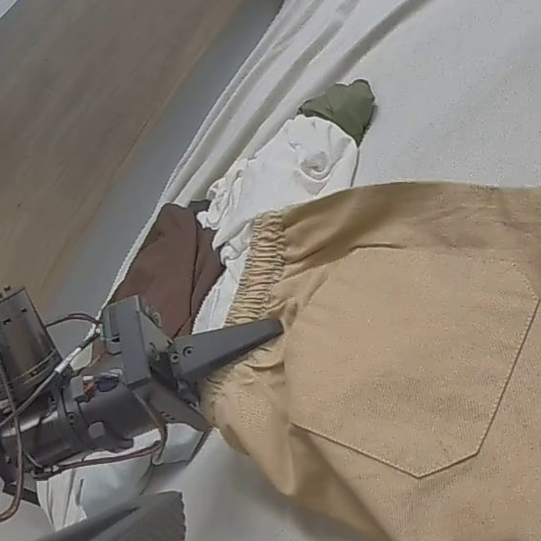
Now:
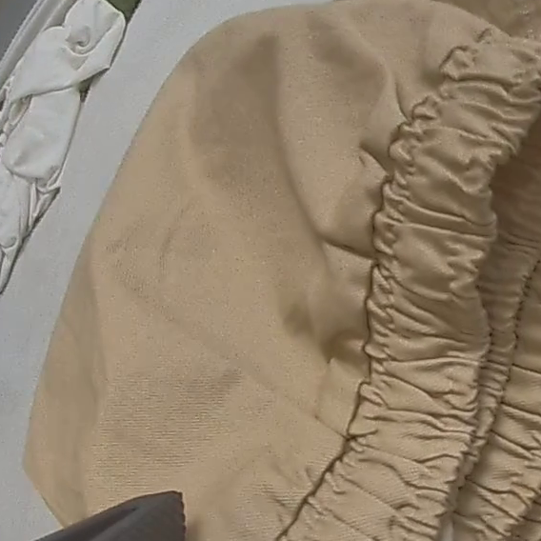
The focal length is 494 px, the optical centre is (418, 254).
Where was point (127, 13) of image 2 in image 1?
[357, 139]
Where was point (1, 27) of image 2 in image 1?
[183, 115]
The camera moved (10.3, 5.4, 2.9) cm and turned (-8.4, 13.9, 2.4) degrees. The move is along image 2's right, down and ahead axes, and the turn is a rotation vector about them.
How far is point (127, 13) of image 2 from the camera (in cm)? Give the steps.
In image 1: (357, 139)
Lens distortion: too large to triangulate
Depth: about 41.5 cm
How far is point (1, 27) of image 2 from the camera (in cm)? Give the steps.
In image 1: (183, 115)
Lens distortion: too large to triangulate
Depth: about 77.6 cm
